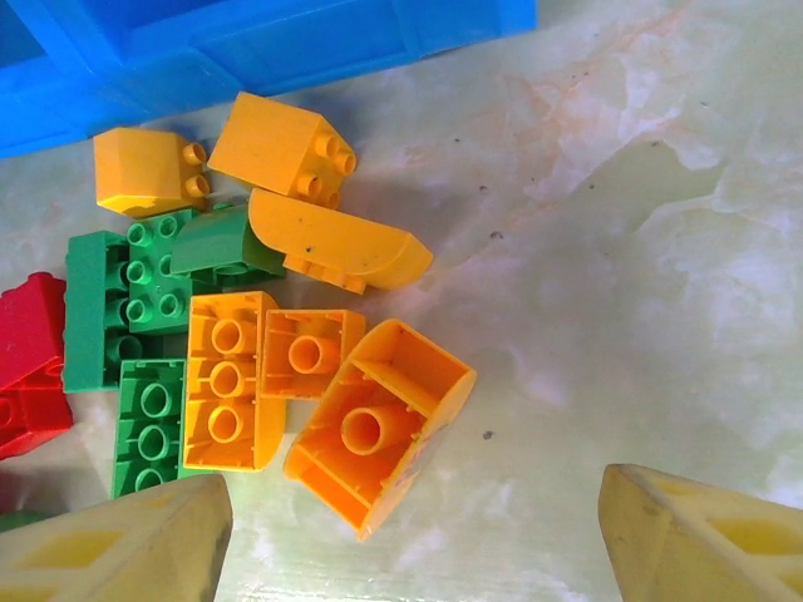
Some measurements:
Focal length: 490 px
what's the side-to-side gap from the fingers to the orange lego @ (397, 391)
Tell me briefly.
Probably 0.4 cm left.
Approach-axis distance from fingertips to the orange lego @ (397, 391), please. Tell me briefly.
4.7 cm more.
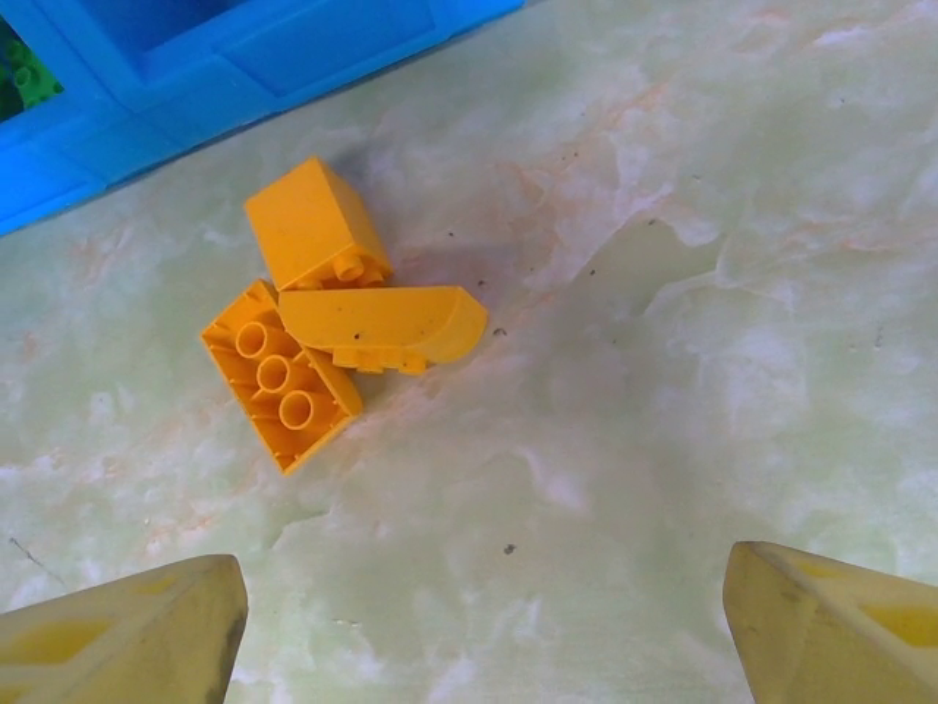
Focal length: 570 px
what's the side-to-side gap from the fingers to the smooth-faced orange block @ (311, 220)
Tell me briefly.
Probably 5.6 cm left.
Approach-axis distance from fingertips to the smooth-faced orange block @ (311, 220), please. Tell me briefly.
12.2 cm more.
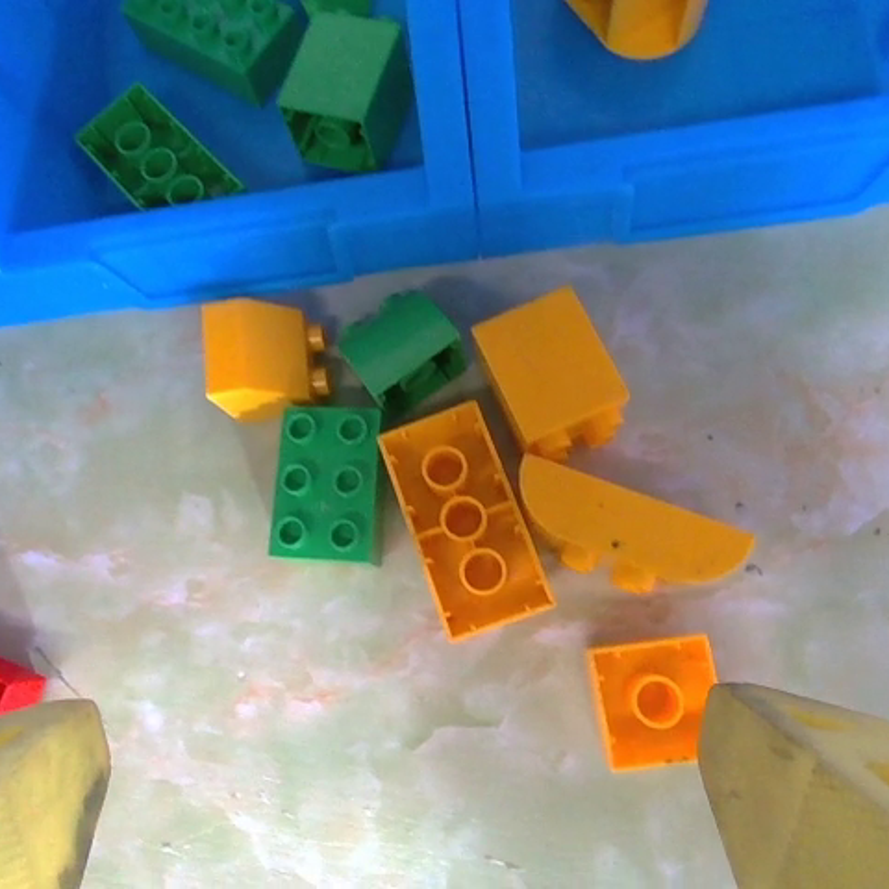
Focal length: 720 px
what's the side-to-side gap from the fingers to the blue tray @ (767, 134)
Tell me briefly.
Probably 9.6 cm right.
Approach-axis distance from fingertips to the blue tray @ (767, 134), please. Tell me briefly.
13.3 cm more.
